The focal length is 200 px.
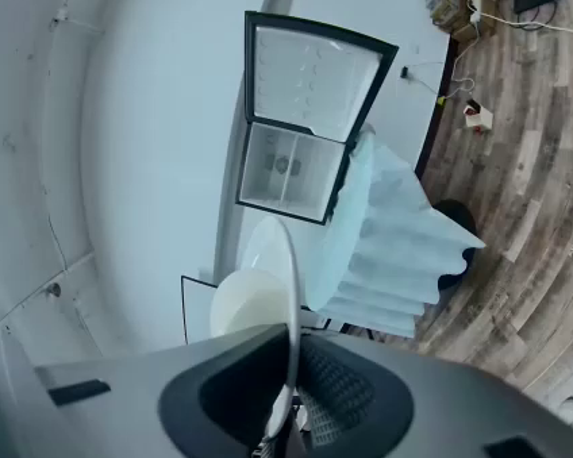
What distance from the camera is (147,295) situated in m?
1.952

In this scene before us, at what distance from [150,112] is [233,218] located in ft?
3.420

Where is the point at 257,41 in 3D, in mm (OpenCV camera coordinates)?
(-87, -545, 462)

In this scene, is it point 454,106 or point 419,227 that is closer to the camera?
point 419,227

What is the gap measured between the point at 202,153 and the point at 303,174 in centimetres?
77.1

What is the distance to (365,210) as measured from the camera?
551 mm

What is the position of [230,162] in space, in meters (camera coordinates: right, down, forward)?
(-0.398, -0.467, 1.376)

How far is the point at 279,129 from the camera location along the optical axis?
0.788 meters

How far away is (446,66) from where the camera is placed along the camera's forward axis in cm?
98.8

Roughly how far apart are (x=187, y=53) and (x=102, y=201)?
1529 millimetres

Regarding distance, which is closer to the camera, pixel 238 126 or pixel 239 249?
pixel 238 126

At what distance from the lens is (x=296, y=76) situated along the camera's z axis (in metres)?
0.551

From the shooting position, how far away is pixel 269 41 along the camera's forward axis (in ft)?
1.505

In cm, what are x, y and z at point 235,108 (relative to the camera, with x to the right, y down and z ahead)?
(-33.3, -78.1, 119.2)

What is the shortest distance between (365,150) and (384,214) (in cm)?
24.8

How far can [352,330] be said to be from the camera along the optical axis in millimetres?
1825

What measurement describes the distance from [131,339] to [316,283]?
319.0cm

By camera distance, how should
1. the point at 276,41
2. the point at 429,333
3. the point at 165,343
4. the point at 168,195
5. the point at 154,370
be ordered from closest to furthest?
the point at 154,370 < the point at 276,41 < the point at 429,333 < the point at 168,195 < the point at 165,343

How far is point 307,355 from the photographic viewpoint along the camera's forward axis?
0.091 metres

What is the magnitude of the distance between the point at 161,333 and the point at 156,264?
3.728 ft

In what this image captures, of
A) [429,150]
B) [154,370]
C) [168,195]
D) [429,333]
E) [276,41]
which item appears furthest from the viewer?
[168,195]

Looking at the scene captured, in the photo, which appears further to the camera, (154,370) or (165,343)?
(165,343)

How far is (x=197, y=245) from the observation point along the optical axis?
160.7 centimetres
